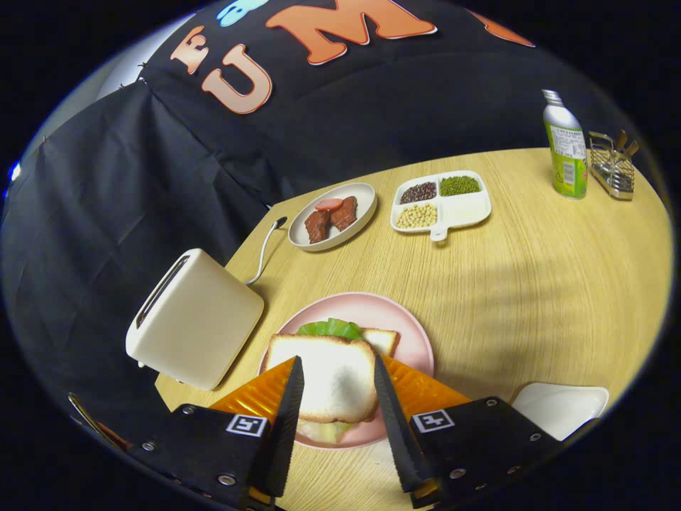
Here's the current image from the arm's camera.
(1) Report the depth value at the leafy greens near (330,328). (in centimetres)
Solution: The leafy greens near (330,328) sits about 24.6 cm away.
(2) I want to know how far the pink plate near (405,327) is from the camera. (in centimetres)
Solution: Depth: 22.2 cm.
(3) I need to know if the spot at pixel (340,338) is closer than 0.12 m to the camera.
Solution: No
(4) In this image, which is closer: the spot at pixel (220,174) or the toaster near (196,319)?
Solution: It's the toaster near (196,319).
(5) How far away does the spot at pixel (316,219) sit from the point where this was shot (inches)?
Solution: About 18.9 in.
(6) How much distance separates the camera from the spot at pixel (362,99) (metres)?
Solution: That's 0.516 m.
